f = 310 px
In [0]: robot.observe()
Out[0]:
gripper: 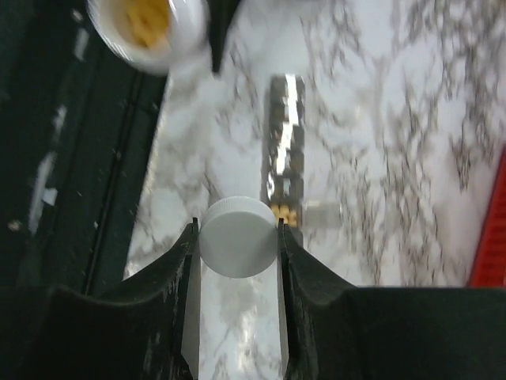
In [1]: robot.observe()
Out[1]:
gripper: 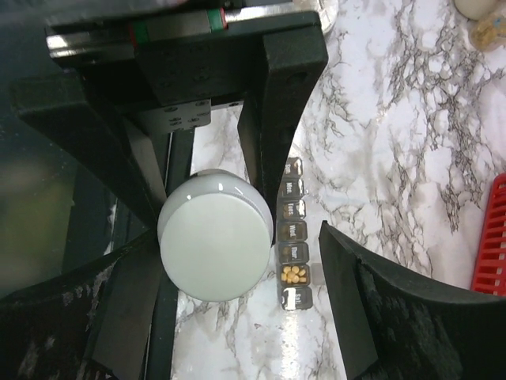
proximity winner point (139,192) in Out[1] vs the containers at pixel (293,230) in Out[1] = point (139,192) in Out[1]
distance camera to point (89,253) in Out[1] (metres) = 0.42
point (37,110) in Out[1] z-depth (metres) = 0.09
